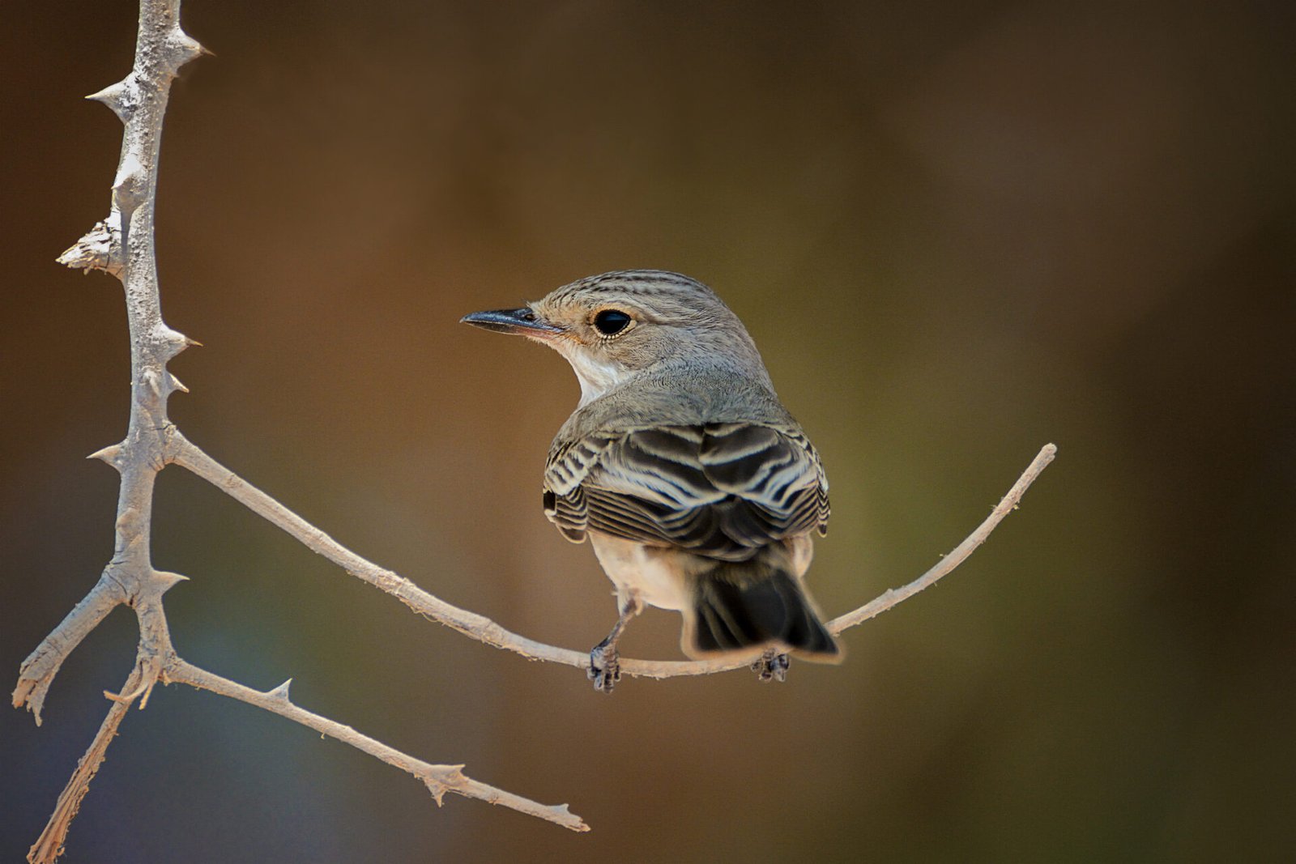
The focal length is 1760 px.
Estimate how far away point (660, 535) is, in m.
0.260
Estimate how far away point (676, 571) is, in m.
0.262
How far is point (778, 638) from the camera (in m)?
0.240
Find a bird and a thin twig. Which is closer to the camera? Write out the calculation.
Bird: at (679, 468), depth ≈ 27.2 cm
Thin twig: at (535, 647), depth ≈ 24.2 cm
Comparison: 24.2 < 27.2
Closer to the camera: thin twig
